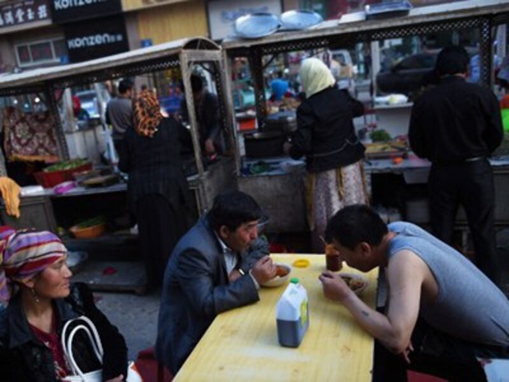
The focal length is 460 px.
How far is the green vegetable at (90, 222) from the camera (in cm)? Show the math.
Edges: (75, 224), (105, 220)
Actual size: about 35.2 cm
Apparent size = sqrt((105 - 75)^2 + (224 - 220)^2) = 30 px
Distance from the camera = focal length * actual size / apparent size = 460 * 35.2 / 30 = 539.7 cm
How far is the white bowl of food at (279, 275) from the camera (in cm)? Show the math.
Edges: (285, 264), (268, 287)
Actual size: about 15.7 cm
Apparent size = sqrt((285 - 268)^2 + (287 - 264)^2) = 29 px
Distance from the camera = focal length * actual size / apparent size = 460 * 15.7 / 29 = 249.0 cm
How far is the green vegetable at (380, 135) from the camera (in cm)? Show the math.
Edges: (370, 136), (391, 136)
Actual size: about 24.1 cm
Apparent size = 391 - 370 = 21 px
Distance from the camera = focal length * actual size / apparent size = 460 * 24.1 / 21 = 527.9 cm
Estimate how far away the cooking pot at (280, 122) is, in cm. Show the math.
Edges: (264, 122), (296, 122)
Actual size: about 39.1 cm
Apparent size = 296 - 264 = 32 px
Distance from the camera = focal length * actual size / apparent size = 460 * 39.1 / 32 = 562.1 cm
